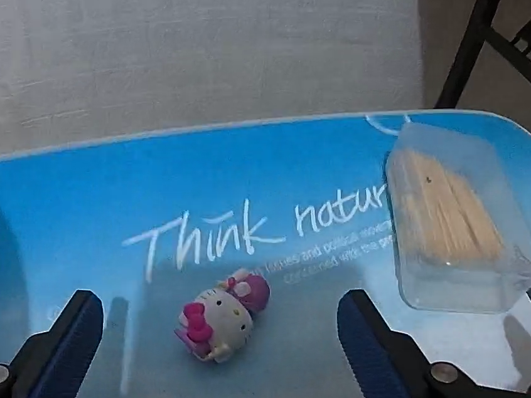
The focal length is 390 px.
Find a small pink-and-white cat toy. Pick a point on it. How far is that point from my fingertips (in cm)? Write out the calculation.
Where the fingertips would meet: at (220, 293), depth ≈ 13.1 cm
Small pink-and-white cat toy: at (216, 321), depth ≈ 12.1 cm
Forward = object depth - fingertip depth = 12.1 - 13.1 = -1.0 cm
Right of the fingertips ≈ -0.1 cm
Down from the fingertips ≈ 0.7 cm
Distance = √(forward² + right² + down²) = √((-1.0)² + (-0.1)² + 0.7²) = 1.2 cm
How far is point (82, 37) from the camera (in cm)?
56.0
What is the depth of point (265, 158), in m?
0.203
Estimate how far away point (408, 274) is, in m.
0.154
